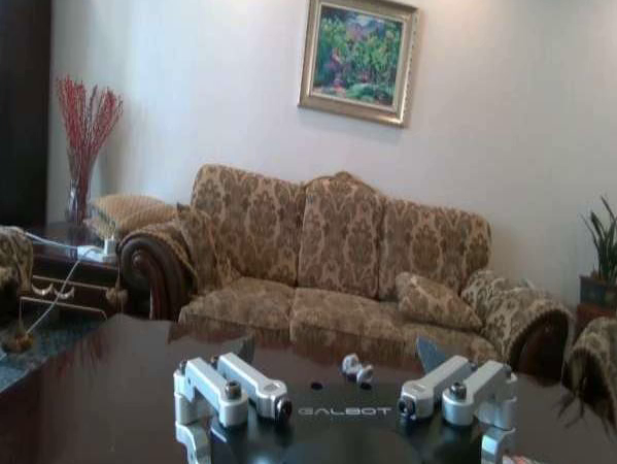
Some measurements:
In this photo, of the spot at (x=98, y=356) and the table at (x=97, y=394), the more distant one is the spot at (x=98, y=356).
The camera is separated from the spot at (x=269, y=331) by 5.3 feet.
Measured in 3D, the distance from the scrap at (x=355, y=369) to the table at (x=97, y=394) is 2.3 feet.
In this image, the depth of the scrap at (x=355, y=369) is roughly 3.4 feet.
